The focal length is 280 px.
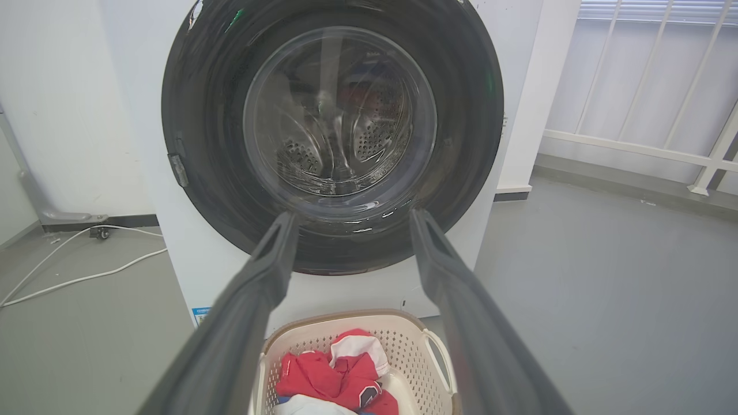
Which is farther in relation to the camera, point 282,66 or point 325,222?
point 325,222

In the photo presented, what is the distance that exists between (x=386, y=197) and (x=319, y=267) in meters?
0.178

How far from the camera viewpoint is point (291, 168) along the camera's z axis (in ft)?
1.646

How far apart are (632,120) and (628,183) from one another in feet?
1.201

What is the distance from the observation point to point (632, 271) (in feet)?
2.994

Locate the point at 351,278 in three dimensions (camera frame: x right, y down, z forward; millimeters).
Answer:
(-32, 163, 586)

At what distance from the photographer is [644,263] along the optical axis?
3.120ft

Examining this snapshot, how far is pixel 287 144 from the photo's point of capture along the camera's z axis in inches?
19.06

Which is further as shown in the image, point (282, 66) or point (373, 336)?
point (373, 336)

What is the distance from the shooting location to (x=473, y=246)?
61.3 centimetres

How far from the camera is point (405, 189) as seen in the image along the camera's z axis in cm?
52.9

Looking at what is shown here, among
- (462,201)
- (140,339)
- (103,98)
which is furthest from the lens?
(103,98)

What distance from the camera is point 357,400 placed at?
0.467 meters

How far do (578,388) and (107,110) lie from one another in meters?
1.470

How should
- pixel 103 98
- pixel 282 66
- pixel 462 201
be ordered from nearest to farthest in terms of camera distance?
pixel 282 66 → pixel 462 201 → pixel 103 98

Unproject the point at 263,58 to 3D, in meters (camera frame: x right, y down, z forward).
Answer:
(-0.143, -0.198, 0.388)

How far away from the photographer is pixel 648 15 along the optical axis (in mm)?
1311

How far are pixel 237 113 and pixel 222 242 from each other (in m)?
0.225

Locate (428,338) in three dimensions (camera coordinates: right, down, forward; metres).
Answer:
(0.112, 0.254, 0.512)

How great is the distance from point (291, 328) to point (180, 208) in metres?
0.286

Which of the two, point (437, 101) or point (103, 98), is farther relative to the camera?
point (103, 98)

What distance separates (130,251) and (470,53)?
1160 mm

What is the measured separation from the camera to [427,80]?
0.418m
